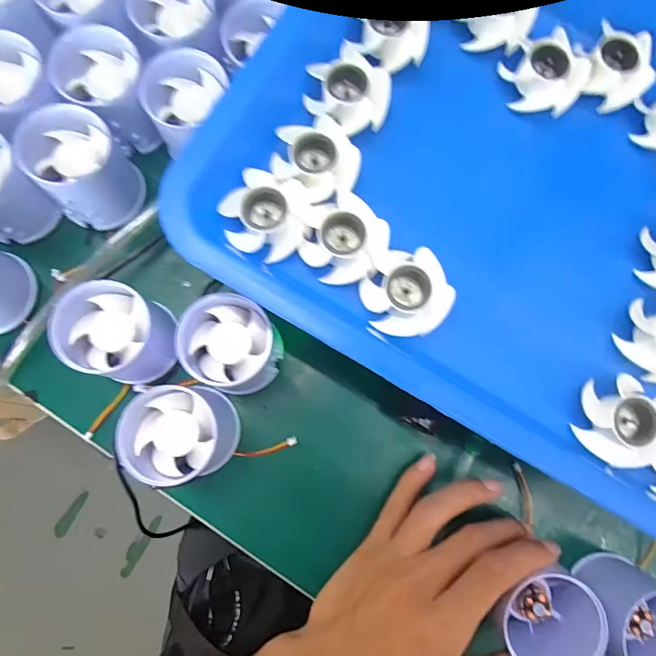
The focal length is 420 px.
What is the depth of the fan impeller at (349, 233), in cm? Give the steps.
Opposite edges: (345, 192), (344, 285)
True span ≈ 4.8 cm
Span in pixels = sqrt((345 - 344)^2 + (285 - 192)^2) = 93 px
Depth = focal length * true span / span in pixels = 420 * 4.8 / 93 = 21.7 cm
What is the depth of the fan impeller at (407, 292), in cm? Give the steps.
Opposite edges: (358, 292), (455, 292)
True span ≈ 4.9 cm
Span in pixels = 455 - 358 = 97 px
Depth = focal length * true span / span in pixels = 420 * 4.9 / 97 = 21.2 cm
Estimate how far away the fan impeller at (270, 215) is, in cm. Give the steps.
Opposite edges: (265, 171), (265, 263)
True span ≈ 4.7 cm
Span in pixels = 263 - 171 = 92 px
Depth = focal length * true span / span in pixels = 420 * 4.7 / 92 = 21.5 cm
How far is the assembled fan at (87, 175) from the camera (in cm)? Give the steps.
Opposite edges: (30, 113), (133, 219)
True span ≈ 9.2 cm
Span in pixels = sqrt((133 - 30)^2 + (219 - 113)^2) = 148 px
Depth = focal length * true span / span in pixels = 420 * 9.2 / 148 = 26.1 cm
